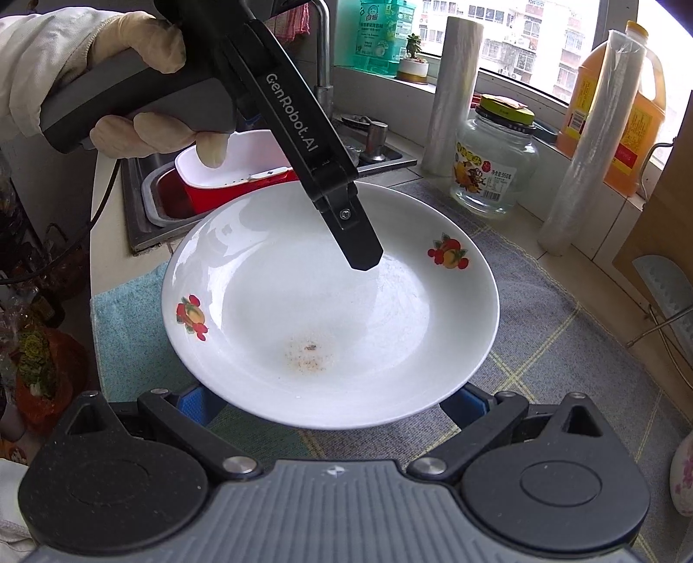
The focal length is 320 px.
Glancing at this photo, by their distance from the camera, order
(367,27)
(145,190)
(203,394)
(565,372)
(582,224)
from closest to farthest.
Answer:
1. (203,394)
2. (565,372)
3. (582,224)
4. (145,190)
5. (367,27)

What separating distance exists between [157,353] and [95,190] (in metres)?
0.384

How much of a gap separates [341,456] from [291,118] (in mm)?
181

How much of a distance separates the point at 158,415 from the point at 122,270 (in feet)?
0.918

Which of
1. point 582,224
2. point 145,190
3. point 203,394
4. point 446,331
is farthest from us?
point 145,190

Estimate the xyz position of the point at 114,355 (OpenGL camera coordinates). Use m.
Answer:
(-0.180, -0.047, -0.213)

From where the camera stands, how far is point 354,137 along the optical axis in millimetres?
539

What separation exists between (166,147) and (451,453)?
0.583 ft

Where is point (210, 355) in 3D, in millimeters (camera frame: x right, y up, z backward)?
(-53, -24, -126)

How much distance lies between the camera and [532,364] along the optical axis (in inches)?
9.12

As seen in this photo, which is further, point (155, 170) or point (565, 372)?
point (155, 170)

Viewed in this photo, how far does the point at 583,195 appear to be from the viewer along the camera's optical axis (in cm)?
27.7

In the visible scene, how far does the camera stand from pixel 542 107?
1.299 feet

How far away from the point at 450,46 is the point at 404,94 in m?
0.201

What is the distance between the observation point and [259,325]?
15.8 cm

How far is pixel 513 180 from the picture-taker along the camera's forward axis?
1.086 feet

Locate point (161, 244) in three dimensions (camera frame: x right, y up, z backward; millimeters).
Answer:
(-190, 57, -309)

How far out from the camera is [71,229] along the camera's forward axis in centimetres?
140.2

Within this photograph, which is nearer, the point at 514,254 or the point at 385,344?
the point at 385,344

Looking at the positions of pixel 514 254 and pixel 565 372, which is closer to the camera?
pixel 565 372

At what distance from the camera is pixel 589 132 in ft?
0.776

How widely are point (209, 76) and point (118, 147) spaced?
2.41 inches

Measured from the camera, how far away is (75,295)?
126.3 centimetres
